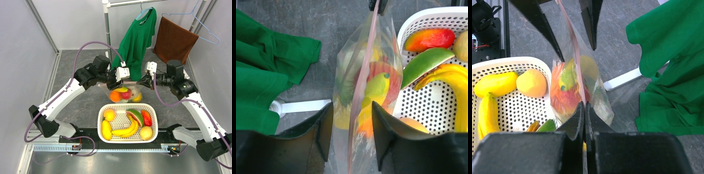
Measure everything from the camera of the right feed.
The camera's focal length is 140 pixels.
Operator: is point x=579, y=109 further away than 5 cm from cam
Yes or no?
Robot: Yes.
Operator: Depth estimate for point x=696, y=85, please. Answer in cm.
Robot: I'd estimate 30.2 cm.
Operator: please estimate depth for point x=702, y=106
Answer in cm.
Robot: It's 38.8 cm away.
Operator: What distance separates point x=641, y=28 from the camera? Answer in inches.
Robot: It's roughly 9.5 in from the lens.
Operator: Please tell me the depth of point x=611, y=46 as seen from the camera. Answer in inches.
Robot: The camera is 21.9 in from point x=611, y=46.
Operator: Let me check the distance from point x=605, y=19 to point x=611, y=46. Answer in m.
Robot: They're about 0.148 m apart.
